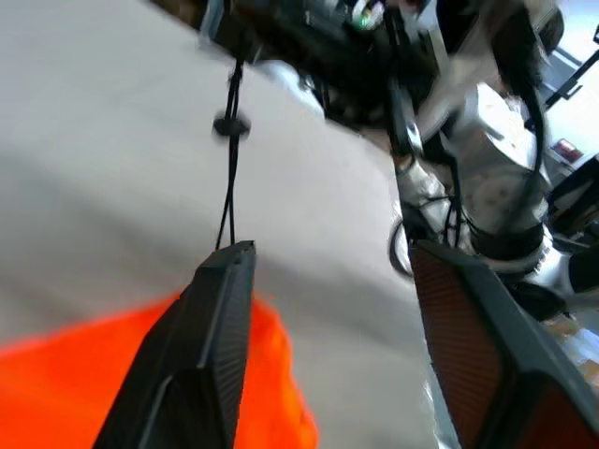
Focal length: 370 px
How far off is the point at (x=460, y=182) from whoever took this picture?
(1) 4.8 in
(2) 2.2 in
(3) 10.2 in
(3)

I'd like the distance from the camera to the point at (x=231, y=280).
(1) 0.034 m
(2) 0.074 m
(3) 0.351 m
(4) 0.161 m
(2)

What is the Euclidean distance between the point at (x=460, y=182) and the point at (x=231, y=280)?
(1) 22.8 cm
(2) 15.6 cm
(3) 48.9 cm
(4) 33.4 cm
(1)

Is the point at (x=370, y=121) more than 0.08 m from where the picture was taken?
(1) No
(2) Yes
(2)

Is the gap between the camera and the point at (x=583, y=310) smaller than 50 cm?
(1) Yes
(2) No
(1)

